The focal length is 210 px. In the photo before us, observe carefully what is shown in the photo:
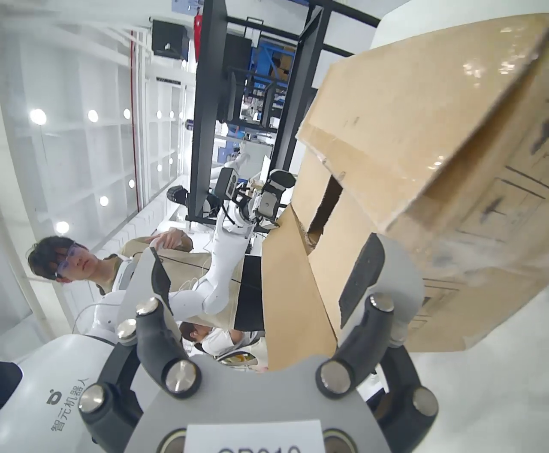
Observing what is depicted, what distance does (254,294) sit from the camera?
0.931m

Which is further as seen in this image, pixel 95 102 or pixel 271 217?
pixel 95 102

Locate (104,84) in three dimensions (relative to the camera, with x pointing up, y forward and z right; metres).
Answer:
(2.659, 3.650, -3.082)

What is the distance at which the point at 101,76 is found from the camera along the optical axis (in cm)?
353.3

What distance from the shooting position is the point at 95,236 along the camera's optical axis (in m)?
4.123

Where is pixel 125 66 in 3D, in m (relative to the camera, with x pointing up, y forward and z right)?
(3.293, 4.009, -2.963)

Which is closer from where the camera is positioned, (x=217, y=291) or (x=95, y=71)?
(x=217, y=291)

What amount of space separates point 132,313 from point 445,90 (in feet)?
0.650

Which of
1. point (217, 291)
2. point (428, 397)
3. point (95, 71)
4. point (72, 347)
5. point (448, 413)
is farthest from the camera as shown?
point (95, 71)

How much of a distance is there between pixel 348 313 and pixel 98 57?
5.372m

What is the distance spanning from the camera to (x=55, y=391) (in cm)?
28.6

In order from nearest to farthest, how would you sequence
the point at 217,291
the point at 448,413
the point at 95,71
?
the point at 448,413
the point at 217,291
the point at 95,71

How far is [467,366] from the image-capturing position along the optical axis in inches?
8.52

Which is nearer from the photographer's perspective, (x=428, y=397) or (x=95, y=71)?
(x=428, y=397)

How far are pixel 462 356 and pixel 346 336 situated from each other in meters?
0.271

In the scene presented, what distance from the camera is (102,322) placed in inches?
18.07

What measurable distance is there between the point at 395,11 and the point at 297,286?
2.008ft

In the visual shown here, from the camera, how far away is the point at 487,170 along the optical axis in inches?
4.04

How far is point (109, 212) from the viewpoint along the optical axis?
438.6 cm

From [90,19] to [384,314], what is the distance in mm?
4678

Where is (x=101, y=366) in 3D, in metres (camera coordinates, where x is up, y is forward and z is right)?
(-0.243, 0.348, -0.293)

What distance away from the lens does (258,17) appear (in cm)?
264.7

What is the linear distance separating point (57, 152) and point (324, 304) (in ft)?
14.988
